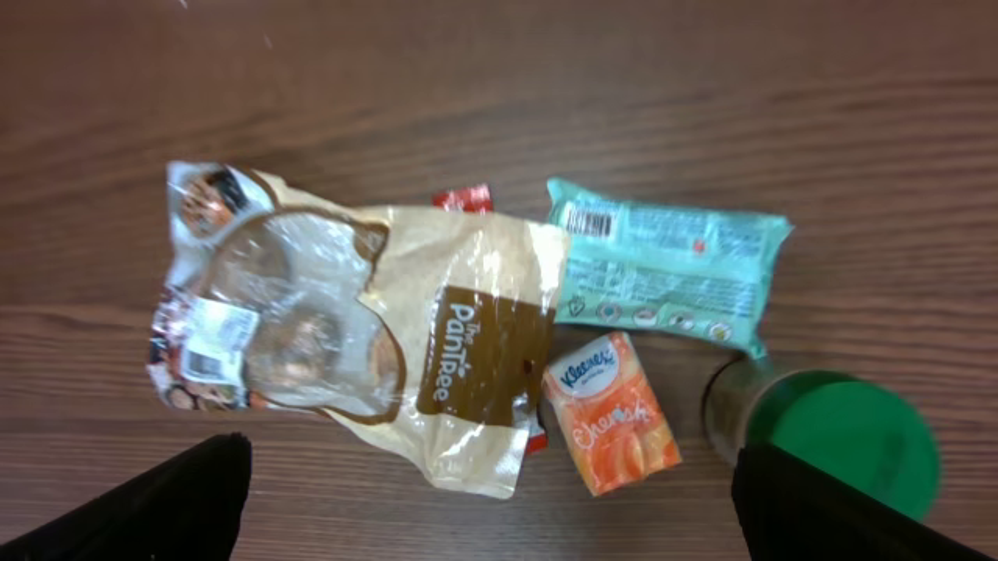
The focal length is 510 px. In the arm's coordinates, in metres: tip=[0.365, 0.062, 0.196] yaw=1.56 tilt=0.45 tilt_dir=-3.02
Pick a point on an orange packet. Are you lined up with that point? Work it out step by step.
Orange packet: at (598, 390)
Where the gripper would land: (517, 349)
Gap right in the image ≈ 0.042 m
Gap up in the image ≈ -0.021 m
Image right, in the arm's axes = (cos(yaw), sin(yaw)) = (cos(1.56), sin(1.56)) = (0.011, 1.000)
Image up, in the arm's axes = (-sin(yaw), cos(yaw)) = (-1.000, 0.011)
Move = gap right × image right + gap up × image up = 0.042 × (0.011, 1.000) + (-0.021) × (-1.000, 0.011) = (0.021, 0.042) m
Target = tip + move = (0.365, 0.062) + (0.021, 0.042) = (0.386, 0.104) m
Distance to move = √(0.021² + 0.042²) = 0.047 m
Lined up (within 0.02 m)? 0.047 ≥ 0.02, so no
